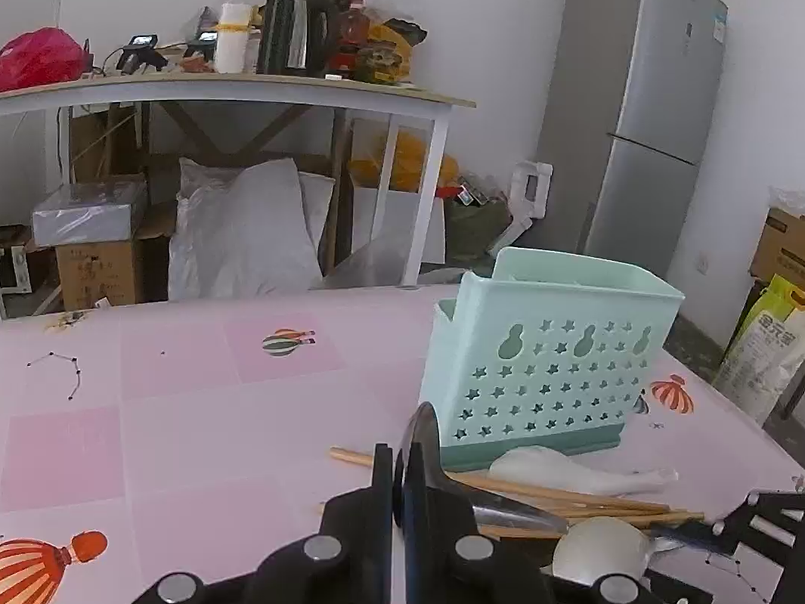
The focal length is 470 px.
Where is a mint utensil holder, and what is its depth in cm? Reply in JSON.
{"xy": [541, 352], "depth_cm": 28.2}
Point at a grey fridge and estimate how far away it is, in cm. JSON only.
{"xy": [642, 32], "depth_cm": 139.2}
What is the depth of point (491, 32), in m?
1.842
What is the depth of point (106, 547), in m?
0.201
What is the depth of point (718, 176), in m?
1.768
